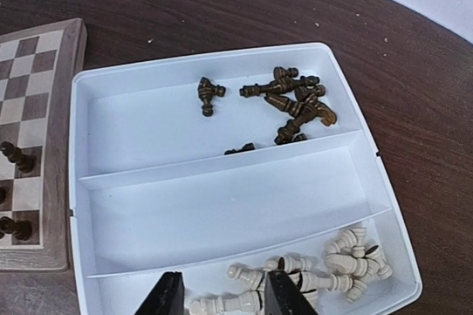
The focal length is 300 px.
<question>Do you know how far the fingertips are from the white two-compartment tray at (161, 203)?</question>
<answer>approx. 165 mm</answer>
<question>In the wrist-mounted camera's picture, how far above or below the tool's aim does the checked wooden chessboard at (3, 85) appear?</question>
<answer>up by 21 mm</answer>
<question>How far does the TCP still need to travel forward to reach the level of the checked wooden chessboard?</question>
<answer>approx. 202 mm</answer>
<question>How much do the fingers need to go left or right to get in line with the checked wooden chessboard?</question>
<answer>left by 247 mm</answer>
